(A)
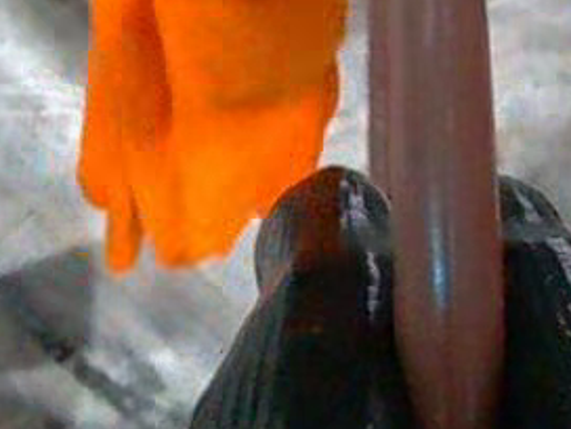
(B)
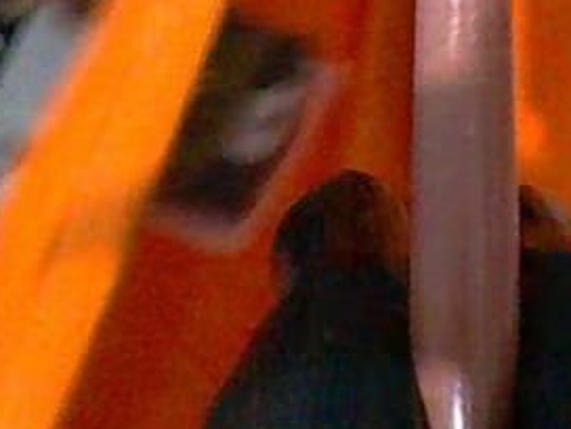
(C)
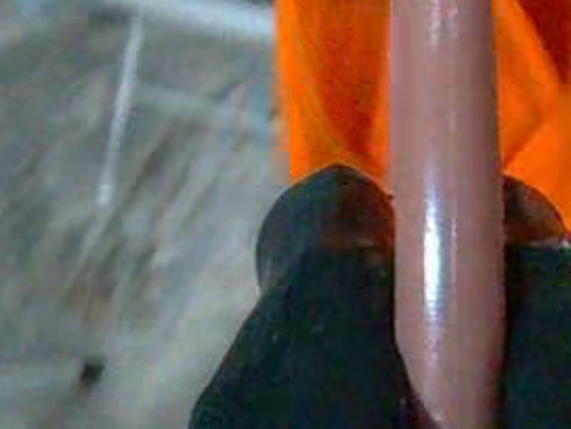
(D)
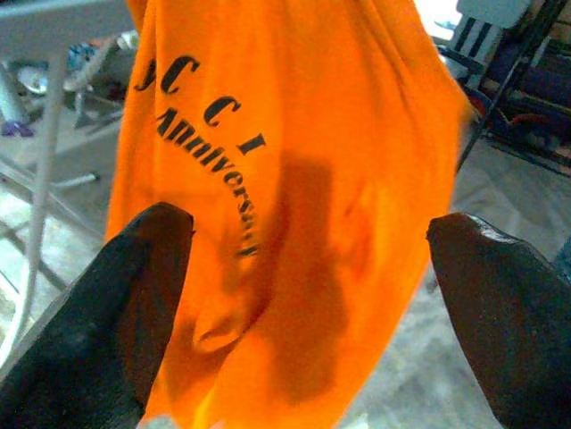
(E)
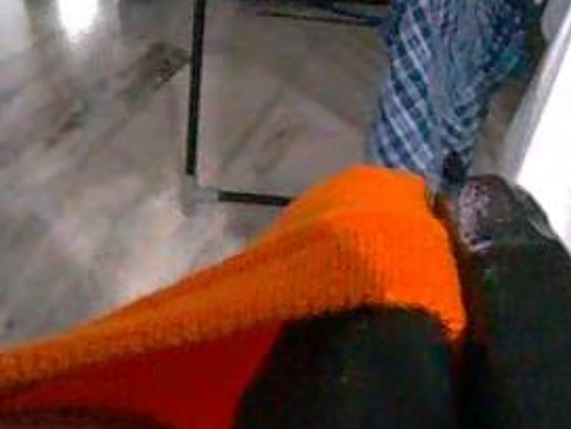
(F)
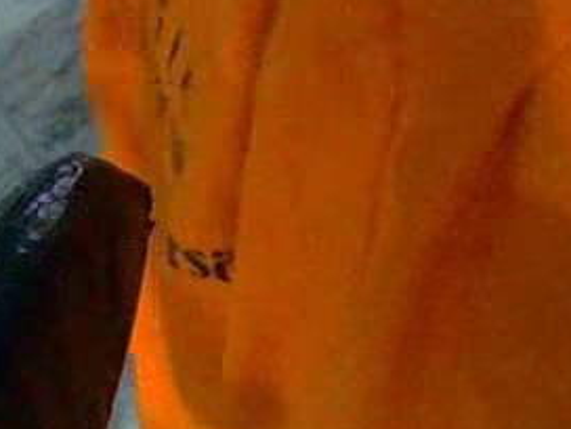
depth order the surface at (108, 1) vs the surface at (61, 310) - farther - the surface at (108, 1)
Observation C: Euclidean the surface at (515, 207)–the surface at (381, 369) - 1 in
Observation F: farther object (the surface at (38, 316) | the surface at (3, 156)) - the surface at (3, 156)
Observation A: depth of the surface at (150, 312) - 34 in
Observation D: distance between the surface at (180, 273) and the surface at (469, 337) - 3 in
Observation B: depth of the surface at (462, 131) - 3 in
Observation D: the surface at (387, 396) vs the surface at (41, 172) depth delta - 8 in
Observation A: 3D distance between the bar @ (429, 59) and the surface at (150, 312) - 32 in
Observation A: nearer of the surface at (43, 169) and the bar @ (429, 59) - the bar @ (429, 59)
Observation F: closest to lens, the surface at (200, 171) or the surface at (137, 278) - the surface at (137, 278)
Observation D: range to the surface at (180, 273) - 4 in
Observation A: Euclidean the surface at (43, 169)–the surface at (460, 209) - 34 in
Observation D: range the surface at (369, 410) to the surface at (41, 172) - 32 in
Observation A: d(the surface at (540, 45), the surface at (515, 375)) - 41 in
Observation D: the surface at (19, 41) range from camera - 16 in
